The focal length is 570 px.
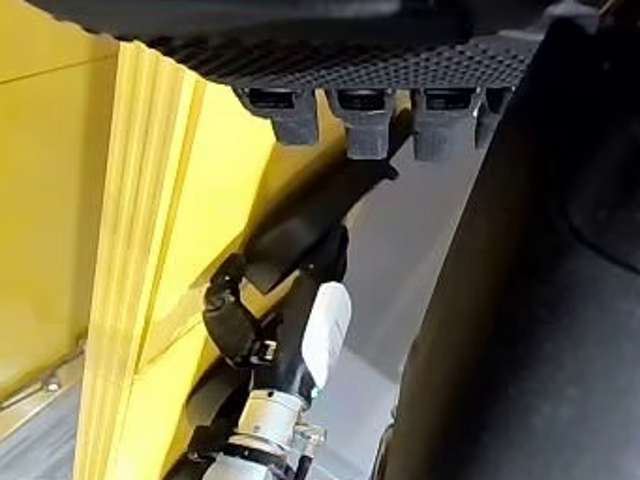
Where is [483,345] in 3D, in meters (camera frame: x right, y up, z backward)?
(0.023, -0.015, -0.078)

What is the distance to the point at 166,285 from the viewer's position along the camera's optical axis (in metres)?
0.456

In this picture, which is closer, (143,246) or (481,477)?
(481,477)

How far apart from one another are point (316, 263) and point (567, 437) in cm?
43.9

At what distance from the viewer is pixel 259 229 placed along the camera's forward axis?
50.9cm

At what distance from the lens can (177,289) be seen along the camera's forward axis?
0.477 meters

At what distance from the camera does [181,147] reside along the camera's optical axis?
0.329 meters

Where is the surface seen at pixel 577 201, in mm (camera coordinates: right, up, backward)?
(29, 4, -61)

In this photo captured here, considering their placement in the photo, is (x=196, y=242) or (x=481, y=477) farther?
(x=196, y=242)

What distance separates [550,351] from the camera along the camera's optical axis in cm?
7.1

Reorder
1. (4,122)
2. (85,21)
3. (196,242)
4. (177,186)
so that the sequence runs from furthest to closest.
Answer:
(4,122) → (196,242) → (177,186) → (85,21)

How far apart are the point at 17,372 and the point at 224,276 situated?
751 millimetres

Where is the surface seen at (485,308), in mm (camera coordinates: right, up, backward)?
(22, -9, -76)

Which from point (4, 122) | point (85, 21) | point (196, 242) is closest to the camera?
point (85, 21)

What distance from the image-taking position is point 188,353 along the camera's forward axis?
23.39 inches

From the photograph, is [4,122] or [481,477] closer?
[481,477]

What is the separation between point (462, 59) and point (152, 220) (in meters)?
0.312

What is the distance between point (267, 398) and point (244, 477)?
5.9cm

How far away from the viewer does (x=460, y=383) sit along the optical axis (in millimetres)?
82

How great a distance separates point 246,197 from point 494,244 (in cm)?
39.0

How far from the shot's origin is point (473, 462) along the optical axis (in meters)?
0.082

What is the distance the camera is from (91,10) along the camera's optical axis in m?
0.071

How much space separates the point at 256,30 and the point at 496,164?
36 mm
